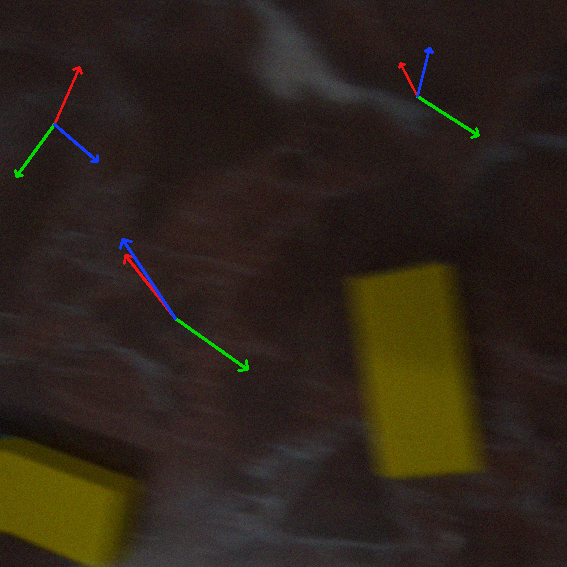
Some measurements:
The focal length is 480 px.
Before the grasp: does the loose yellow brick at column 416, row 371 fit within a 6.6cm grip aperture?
Yes.

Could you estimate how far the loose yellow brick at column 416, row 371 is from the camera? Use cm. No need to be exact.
15cm.

